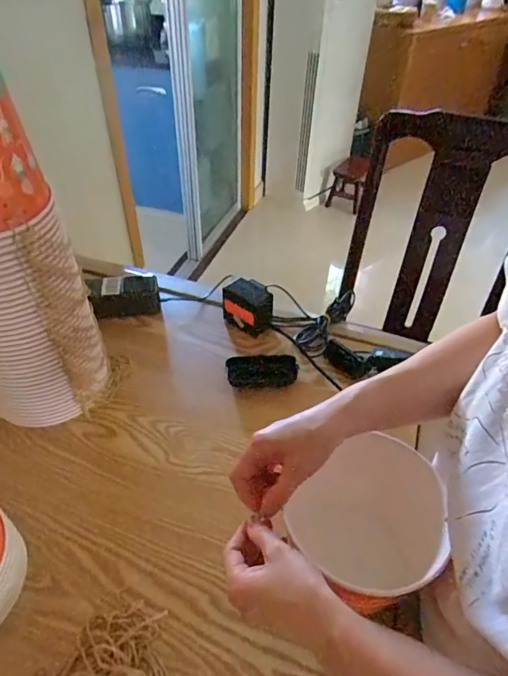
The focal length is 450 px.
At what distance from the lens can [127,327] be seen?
760 mm

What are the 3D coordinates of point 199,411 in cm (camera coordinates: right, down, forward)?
(-7.9, 10.7, 64.9)

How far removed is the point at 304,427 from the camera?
401 mm

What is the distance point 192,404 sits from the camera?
66.0 centimetres

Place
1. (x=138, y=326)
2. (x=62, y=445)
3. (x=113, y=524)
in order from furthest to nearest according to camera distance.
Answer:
(x=138, y=326)
(x=62, y=445)
(x=113, y=524)

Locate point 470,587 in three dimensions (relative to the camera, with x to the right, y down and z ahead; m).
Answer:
(0.160, 0.185, 0.319)

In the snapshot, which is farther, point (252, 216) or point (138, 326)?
point (252, 216)

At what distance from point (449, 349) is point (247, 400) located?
0.316 meters

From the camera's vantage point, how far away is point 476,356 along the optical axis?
1.328ft

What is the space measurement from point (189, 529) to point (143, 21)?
244.7 centimetres

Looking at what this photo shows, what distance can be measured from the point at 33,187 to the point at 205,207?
2.064 m

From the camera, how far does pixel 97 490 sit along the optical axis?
55.1cm

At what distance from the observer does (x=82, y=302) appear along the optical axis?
573 mm

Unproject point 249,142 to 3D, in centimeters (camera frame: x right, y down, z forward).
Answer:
(-2.6, -104.6, 251.6)

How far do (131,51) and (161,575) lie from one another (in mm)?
2501

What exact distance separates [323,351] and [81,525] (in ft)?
1.419

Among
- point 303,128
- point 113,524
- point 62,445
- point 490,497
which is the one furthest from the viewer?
point 303,128

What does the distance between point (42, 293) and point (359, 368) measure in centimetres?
46.0

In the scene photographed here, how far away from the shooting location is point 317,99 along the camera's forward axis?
2.455 meters

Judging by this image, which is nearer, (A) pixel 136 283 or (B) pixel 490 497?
(B) pixel 490 497

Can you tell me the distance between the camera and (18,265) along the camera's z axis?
1.545 ft

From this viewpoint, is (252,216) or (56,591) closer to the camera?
(56,591)

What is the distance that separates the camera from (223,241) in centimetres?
262.6
